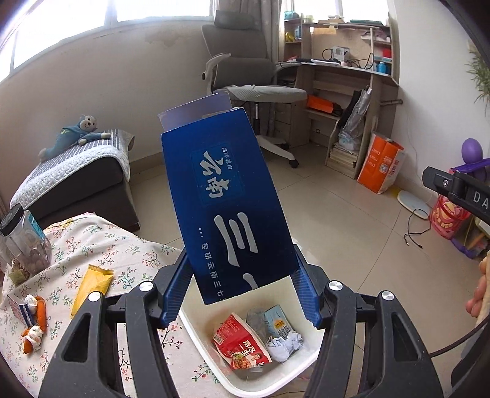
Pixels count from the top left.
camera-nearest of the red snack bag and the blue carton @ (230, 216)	The blue carton
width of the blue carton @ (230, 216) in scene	5.4 cm
